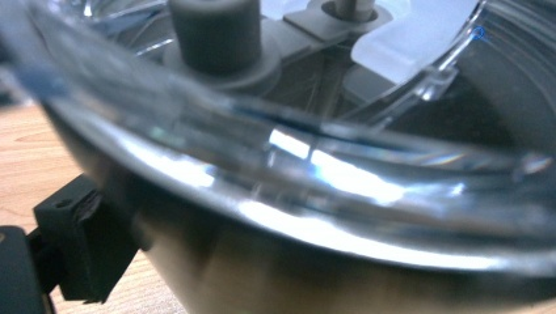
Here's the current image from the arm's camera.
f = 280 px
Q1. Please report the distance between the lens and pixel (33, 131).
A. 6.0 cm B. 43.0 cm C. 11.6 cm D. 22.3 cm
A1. D. 22.3 cm

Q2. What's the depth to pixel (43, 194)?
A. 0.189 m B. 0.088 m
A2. A. 0.189 m

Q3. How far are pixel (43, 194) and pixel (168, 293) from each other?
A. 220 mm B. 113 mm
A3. B. 113 mm

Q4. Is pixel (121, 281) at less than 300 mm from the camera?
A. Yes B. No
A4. A. Yes

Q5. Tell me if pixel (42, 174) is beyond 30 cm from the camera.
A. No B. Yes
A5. A. No

